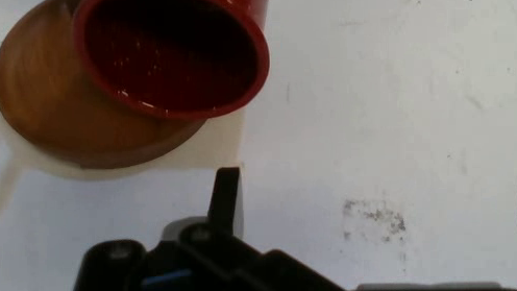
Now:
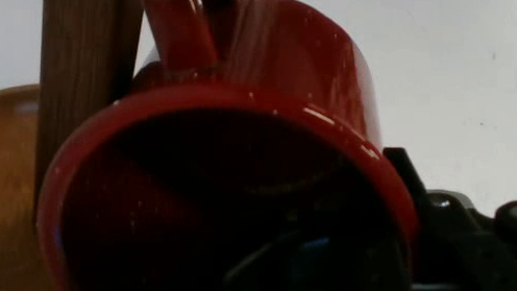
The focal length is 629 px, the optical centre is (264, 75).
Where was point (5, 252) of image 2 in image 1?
[81, 93]
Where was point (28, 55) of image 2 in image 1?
out of view
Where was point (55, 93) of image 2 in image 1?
out of view
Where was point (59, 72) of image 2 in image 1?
out of view
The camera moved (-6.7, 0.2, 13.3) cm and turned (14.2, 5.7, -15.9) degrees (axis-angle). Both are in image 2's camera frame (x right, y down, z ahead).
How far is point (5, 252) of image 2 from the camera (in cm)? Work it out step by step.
Match in image 1: (81, 93)
Lens distortion: small
With the camera's turn undone = (81, 93) rotated by (-14.2, -5.7, 15.9) degrees = (-15, 191)
Shift in y = 191 - 252 = -61 px
Pixels from centre = 191 - 75 = 116 px
Depth = (focal length × move down - pixels from centre × move ahead) / shift = (629 × 0.2 - 116 × 13.3) / (-61) = (125.8 - 1542.8) / (-61) = -1417 / (-61) = 23.2 cm
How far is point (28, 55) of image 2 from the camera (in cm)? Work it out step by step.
Match in image 1: out of view, so can't triangulate
Depth by eye ≈ 34.5 cm
